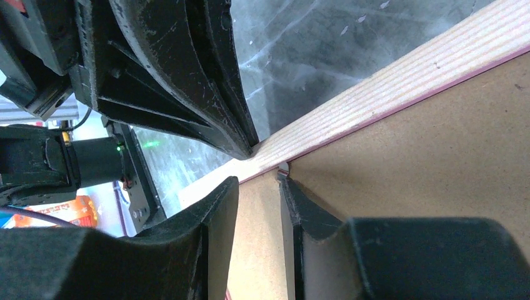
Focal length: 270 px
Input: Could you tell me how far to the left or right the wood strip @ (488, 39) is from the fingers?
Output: Right: 6.6 cm
